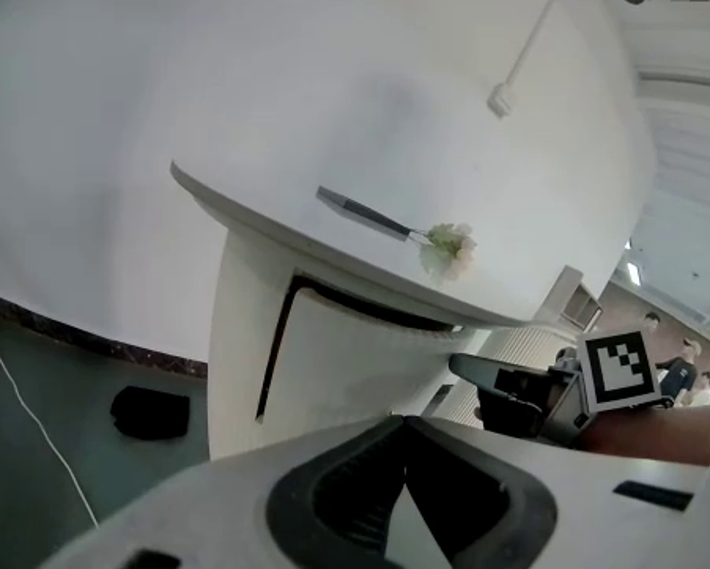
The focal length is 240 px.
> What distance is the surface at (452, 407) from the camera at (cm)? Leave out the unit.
81.4
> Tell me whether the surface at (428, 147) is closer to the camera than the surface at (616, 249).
yes
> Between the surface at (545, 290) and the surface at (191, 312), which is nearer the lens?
surface at (191, 312)
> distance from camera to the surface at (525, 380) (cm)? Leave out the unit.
16.5
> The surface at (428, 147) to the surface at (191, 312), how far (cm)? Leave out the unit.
89.3
